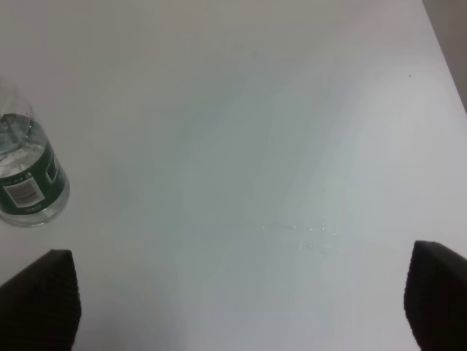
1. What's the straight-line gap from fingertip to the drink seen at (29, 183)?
About 255 millimeters.
